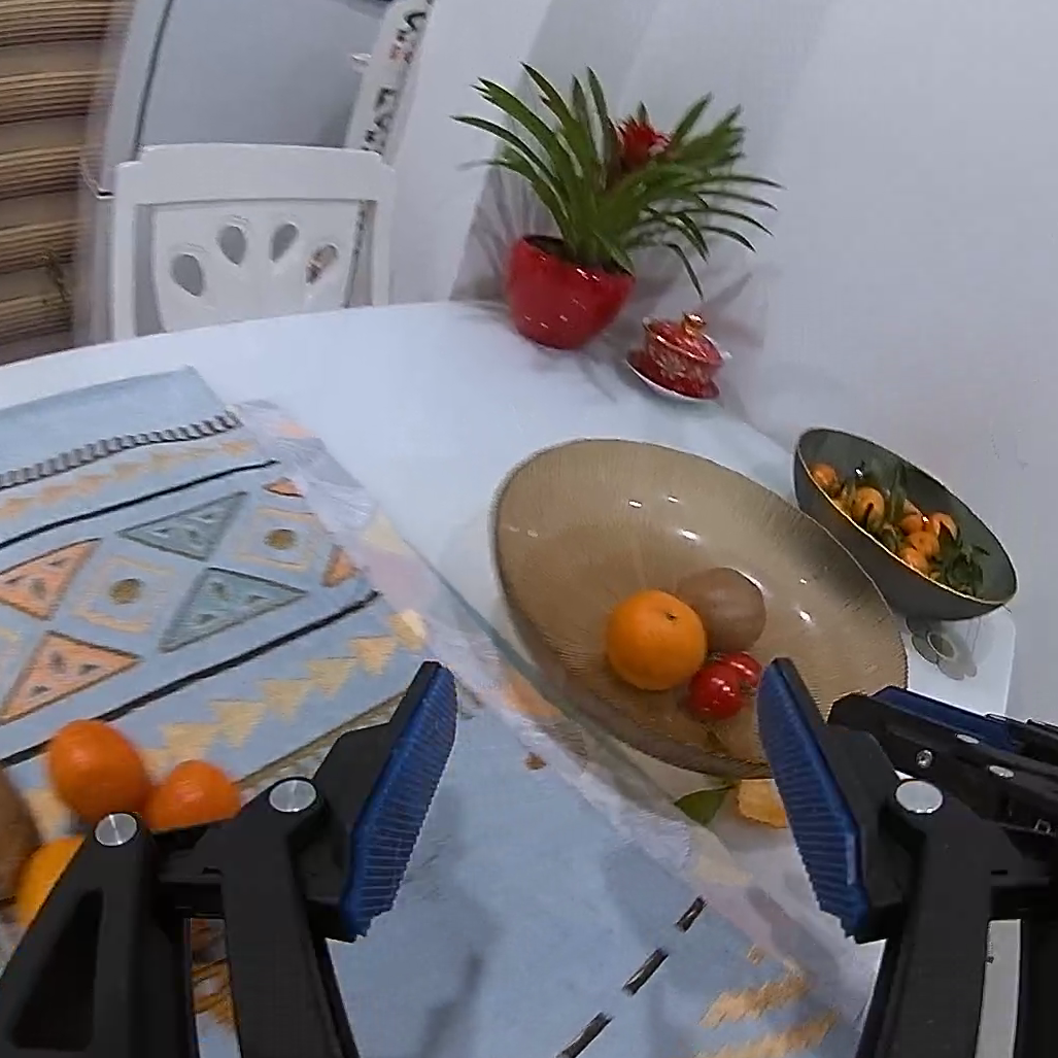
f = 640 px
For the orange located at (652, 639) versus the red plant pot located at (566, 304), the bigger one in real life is the red plant pot.
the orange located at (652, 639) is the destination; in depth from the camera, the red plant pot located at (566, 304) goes closer
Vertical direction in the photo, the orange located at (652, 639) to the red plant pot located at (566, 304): up.
